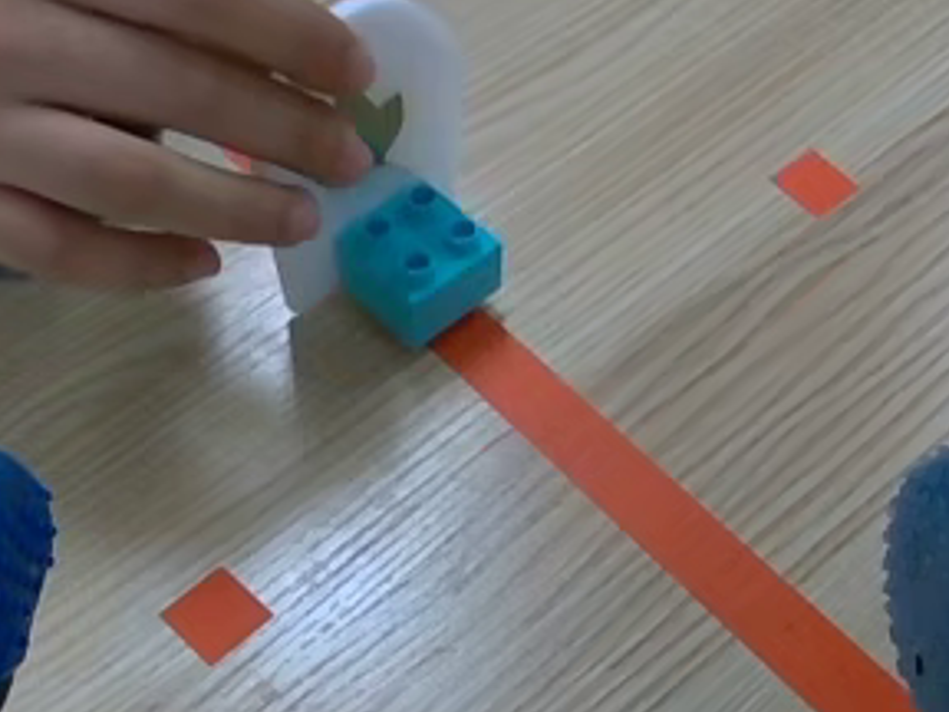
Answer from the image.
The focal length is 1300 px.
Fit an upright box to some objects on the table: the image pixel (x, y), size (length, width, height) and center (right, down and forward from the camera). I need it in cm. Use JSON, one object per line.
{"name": "teal toy brick", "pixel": [416, 262], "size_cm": [3.5, 3.5, 2.6], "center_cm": [-1.6, -2.1, 35.8]}

